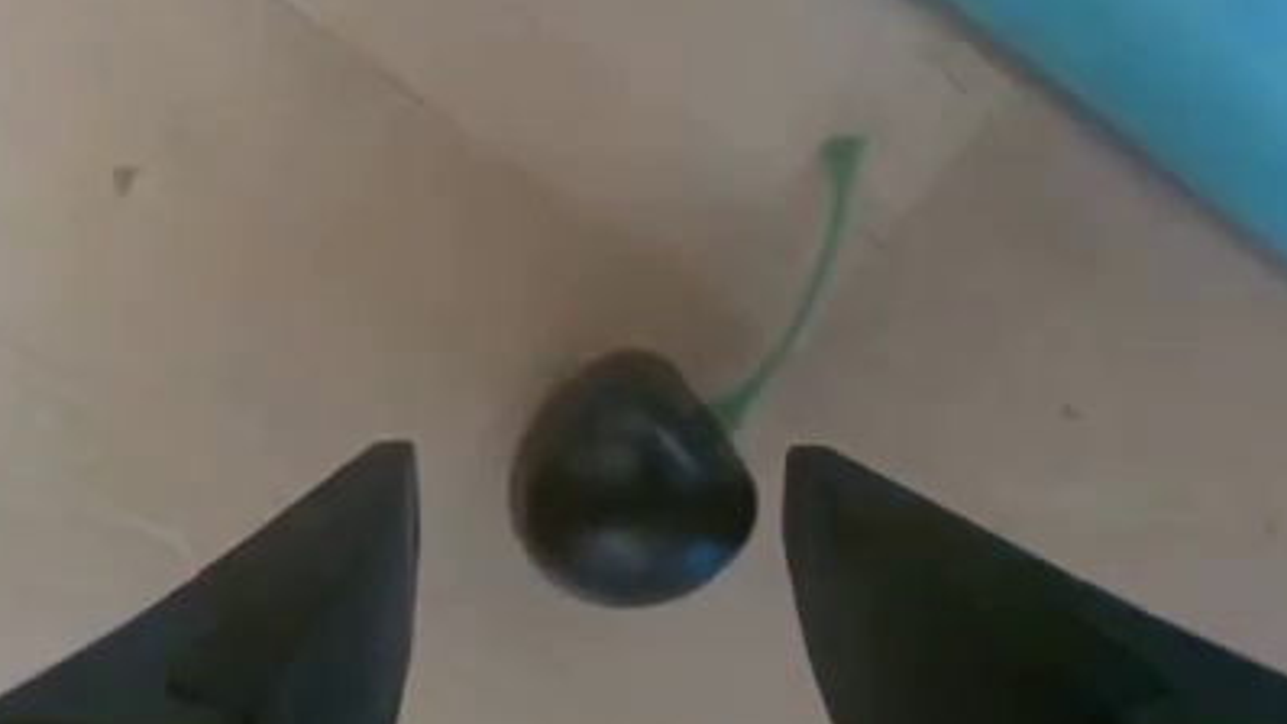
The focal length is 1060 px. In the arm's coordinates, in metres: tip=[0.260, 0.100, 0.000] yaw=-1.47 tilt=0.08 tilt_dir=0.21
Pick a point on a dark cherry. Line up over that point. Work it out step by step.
Dark cherry: at (632, 483)
Going straight down, the gripper lands at: (633, 494)
Gap right in the image ≈ -0.001 m
Gap up in the image ≈ 0.002 m
Image right, in the arm's axes = (cos(yaw), sin(yaw)) = (cos(-1.47), sin(-1.47)) = (0.101, -0.995)
Image up, in the arm's axes = (-sin(yaw), cos(yaw)) = (0.995, 0.101)
Move = gap right * image right + gap up * image up = -0.001 * (0.101, -0.995) + 0.002 * (0.995, 0.101) = (0.002, 0.001) m
New position = tip + move = (0.260, 0.100) + (0.002, 0.001) = (0.262, 0.101) m
Distance to move = sqrt(0.002^2 + 0.001^2) = 0.002 m
Already lined up (within 0.02 m)? 0.002 < 0.02, so yes
